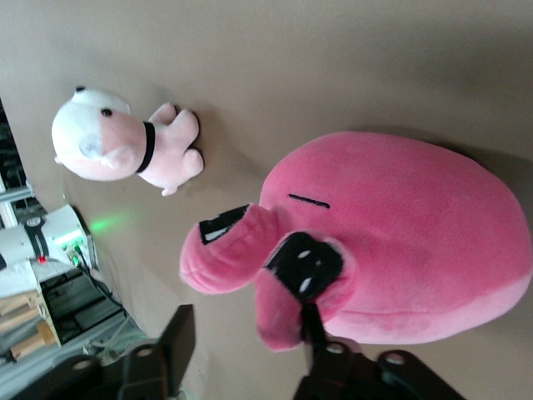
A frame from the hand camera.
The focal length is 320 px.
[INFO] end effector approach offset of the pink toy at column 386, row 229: 3.0cm.
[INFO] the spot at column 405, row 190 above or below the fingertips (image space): Above.
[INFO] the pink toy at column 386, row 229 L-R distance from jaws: 8.0cm right.
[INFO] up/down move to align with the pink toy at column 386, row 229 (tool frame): 4.0cm up.
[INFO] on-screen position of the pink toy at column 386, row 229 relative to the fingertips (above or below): Above.
